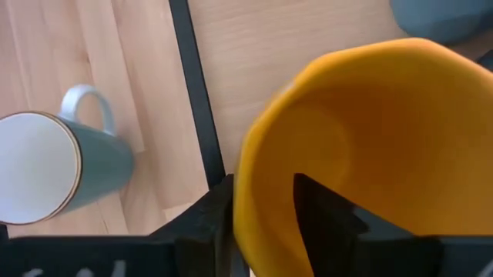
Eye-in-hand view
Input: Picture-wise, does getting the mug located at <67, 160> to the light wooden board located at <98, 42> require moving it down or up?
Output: Up.
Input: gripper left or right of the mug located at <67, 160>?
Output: Right.
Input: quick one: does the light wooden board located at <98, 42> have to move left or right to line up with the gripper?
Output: Right.
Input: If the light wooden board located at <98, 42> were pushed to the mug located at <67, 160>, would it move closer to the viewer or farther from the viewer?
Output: Closer.
